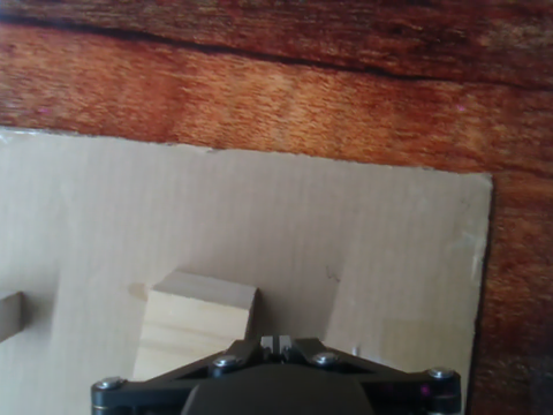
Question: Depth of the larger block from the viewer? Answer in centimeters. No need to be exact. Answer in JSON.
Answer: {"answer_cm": 30}

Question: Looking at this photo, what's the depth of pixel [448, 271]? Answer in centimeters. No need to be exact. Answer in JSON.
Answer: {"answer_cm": 36}

